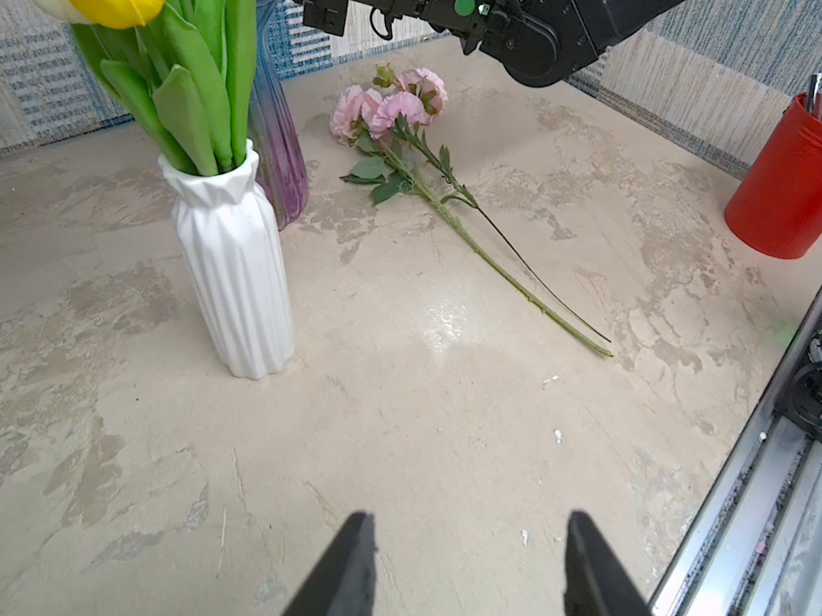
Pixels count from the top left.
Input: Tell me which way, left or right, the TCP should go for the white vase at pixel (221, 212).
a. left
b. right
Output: a
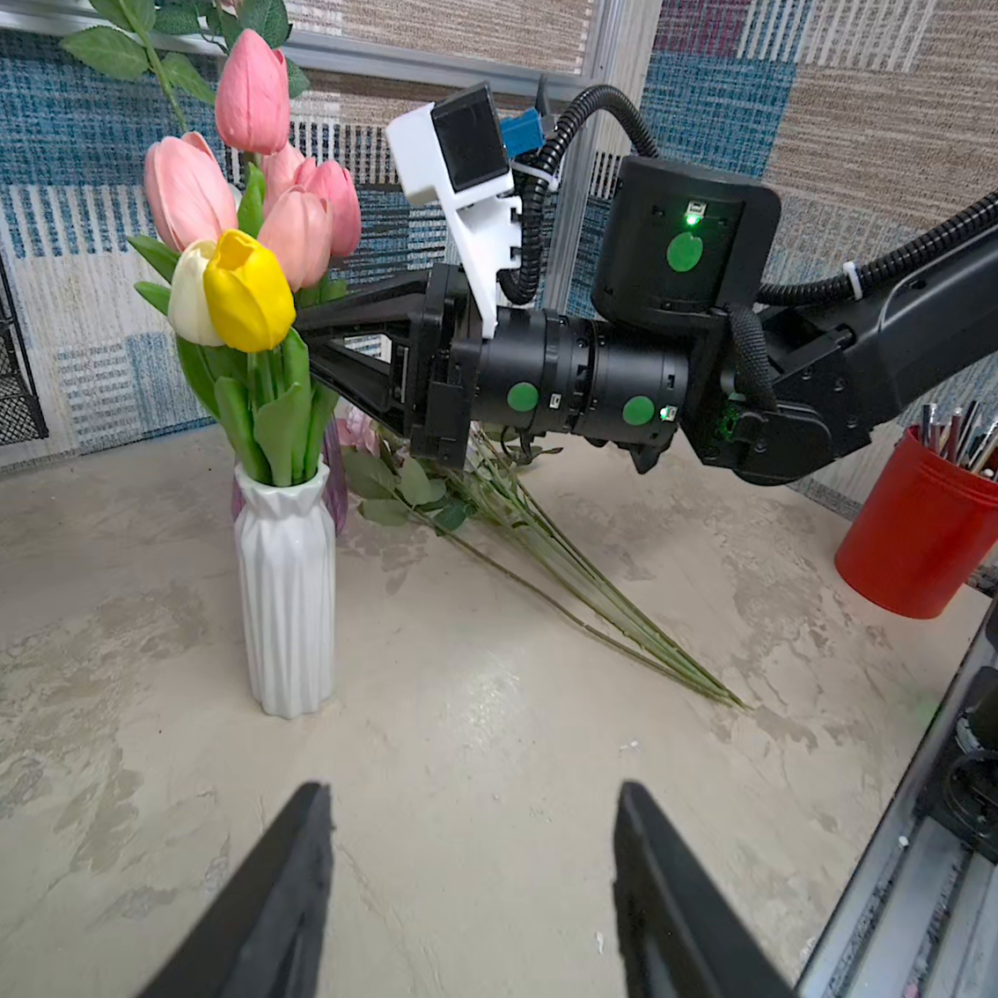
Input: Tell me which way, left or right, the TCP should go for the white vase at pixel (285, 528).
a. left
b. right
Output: a
